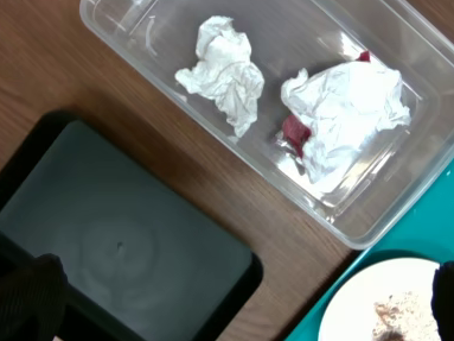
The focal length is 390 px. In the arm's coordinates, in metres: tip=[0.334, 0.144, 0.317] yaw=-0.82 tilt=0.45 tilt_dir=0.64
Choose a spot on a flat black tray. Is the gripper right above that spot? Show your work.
Flat black tray: at (108, 245)
Spot straight below the gripper: (233, 167)
Offset right in the picture ~ -0.134 m
Offset up in the picture ~ -0.085 m
Picture right, in the arm's axes = (cos(yaw), sin(yaw)) = (cos(-0.82), sin(-0.82)) = (0.682, -0.731)
Picture up, in the arm's axes = (-sin(yaw), cos(yaw)) = (0.731, 0.682)
Move = offset right * picture right + offset up * picture up = -0.134 * (0.682, -0.731) + (-0.085) * (0.731, 0.682) = (-0.154, 0.040) m
New position = tip + move = (0.334, 0.144) + (-0.154, 0.040) = (0.180, 0.184) m
Distance to move = sqrt((-0.154)**2 + 0.040**2) = 0.159 m
Lined up (within 0.02 m)? 0.159 >= 0.02, so no
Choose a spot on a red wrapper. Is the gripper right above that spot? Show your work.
Red wrapper: at (295, 137)
Spot straight below the gripper: (233, 167)
Offset right in the picture ~ 0.060 m
Offset up in the picture ~ 0.035 m
Picture right, in the arm's axes = (cos(yaw), sin(yaw)) = (cos(-0.82), sin(-0.82)) = (0.682, -0.731)
Picture up, in the arm's axes = (-sin(yaw), cos(yaw)) = (0.731, 0.682)
Move = offset right * picture right + offset up * picture up = 0.060 * (0.682, -0.731) + 0.035 * (0.731, 0.682) = (0.067, -0.020) m
New position = tip + move = (0.334, 0.144) + (0.067, -0.020) = (0.401, 0.124) m
Distance to move = sqrt(0.067**2 + (-0.020)**2) = 0.070 m
Lined up (within 0.02 m)? 0.070 >= 0.02, so no
